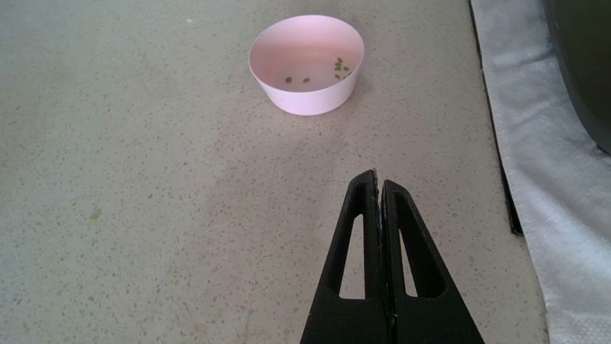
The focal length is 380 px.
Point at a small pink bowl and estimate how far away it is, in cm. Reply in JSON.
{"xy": [308, 97], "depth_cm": 37.7}
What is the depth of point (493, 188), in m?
0.36
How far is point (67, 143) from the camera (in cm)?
41.2
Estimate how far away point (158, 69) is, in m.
0.47
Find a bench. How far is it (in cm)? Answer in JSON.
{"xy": [140, 190], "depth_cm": 37.6}
